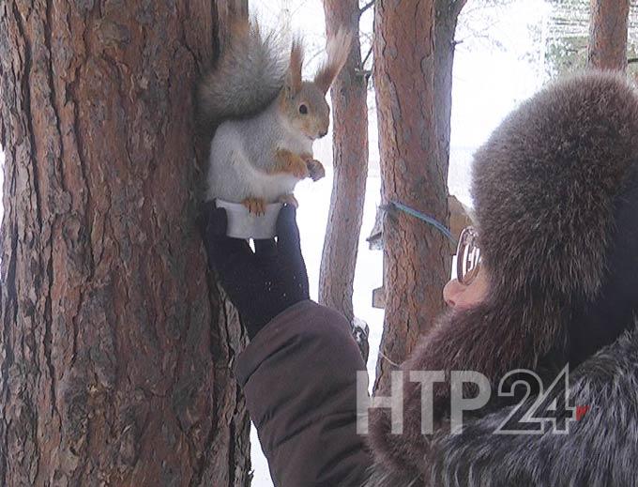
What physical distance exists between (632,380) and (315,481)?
1.09 ft

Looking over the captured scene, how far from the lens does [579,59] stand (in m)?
3.68

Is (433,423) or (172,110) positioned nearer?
(433,423)

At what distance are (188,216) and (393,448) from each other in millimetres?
306

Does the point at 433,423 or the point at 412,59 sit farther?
the point at 412,59

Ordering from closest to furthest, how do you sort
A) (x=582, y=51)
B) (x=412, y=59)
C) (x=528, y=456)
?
(x=528, y=456) < (x=412, y=59) < (x=582, y=51)

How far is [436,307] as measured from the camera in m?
2.19

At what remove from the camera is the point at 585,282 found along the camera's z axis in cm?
50

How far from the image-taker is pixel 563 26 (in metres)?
3.70

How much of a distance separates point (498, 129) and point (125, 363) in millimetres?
420

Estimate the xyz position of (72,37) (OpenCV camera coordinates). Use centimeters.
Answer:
(-23, -19, 61)

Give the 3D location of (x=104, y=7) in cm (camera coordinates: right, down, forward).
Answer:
(-20, -22, 61)

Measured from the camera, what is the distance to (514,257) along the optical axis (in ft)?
1.71

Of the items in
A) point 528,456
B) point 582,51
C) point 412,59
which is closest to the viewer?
point 528,456

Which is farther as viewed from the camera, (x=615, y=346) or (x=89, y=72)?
(x=89, y=72)

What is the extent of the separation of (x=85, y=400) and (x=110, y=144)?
0.25m

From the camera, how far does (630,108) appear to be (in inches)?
20.6

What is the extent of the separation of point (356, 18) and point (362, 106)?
34 centimetres

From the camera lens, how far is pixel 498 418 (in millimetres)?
535

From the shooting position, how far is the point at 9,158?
65 cm

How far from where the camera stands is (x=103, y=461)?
0.66 metres

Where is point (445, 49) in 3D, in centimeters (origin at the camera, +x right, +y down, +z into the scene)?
(44, -67, 229)

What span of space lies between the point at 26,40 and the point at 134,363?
0.33 meters
